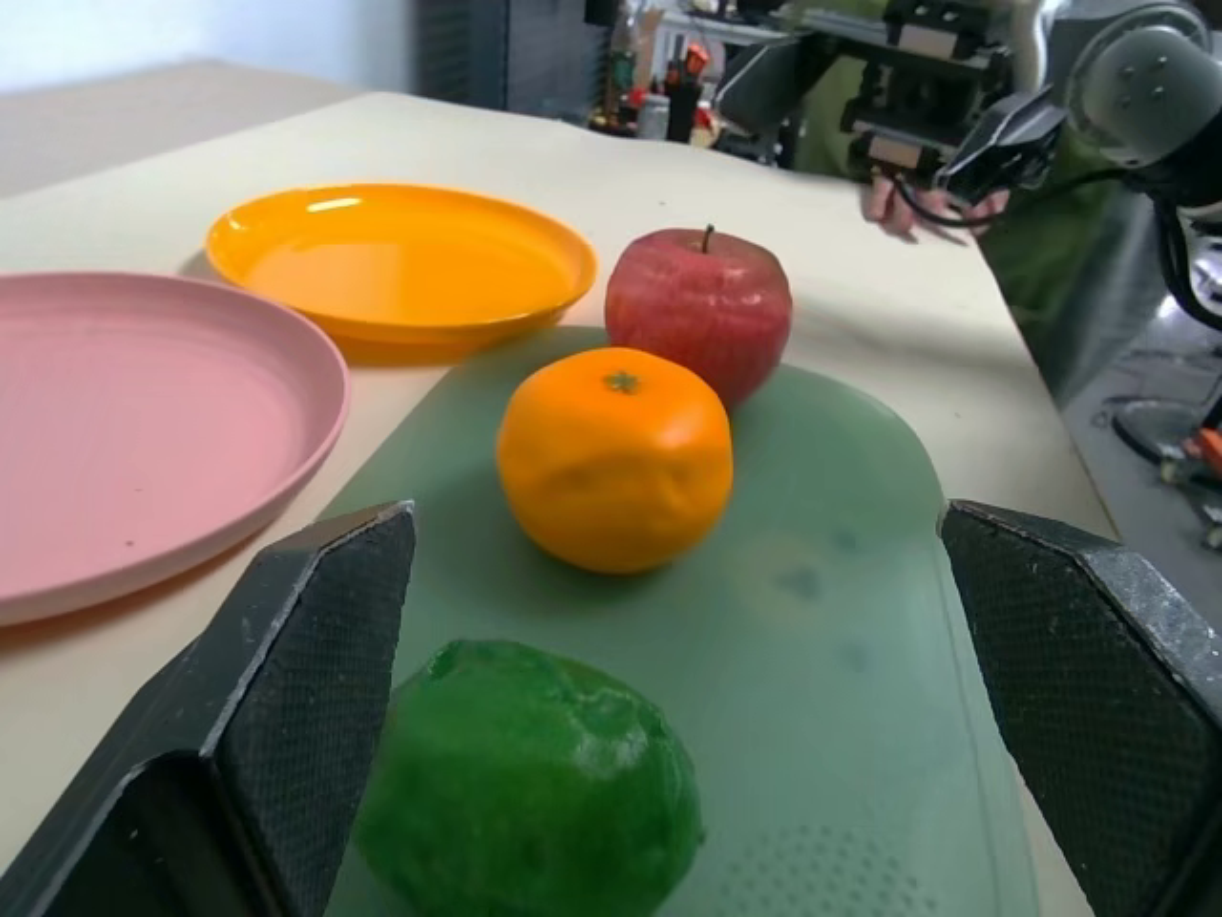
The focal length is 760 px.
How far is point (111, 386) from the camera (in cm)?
28.0
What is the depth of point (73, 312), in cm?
29.6
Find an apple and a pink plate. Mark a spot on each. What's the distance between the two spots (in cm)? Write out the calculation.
Apple: at (697, 297), depth ≈ 28.0 cm
Pink plate: at (172, 405), depth ≈ 27.8 cm
Offset in the image plane ≈ 19.9 cm
Depth offset = 28.0 − 27.8 = 0.2 cm
Total distance = √(offset in the image plane² + depth offset²) = √(19.9² + 0.2²) = 19.9 cm
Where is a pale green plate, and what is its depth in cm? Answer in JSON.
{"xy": [799, 648], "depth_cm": 22.9}
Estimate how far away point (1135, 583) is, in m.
0.069
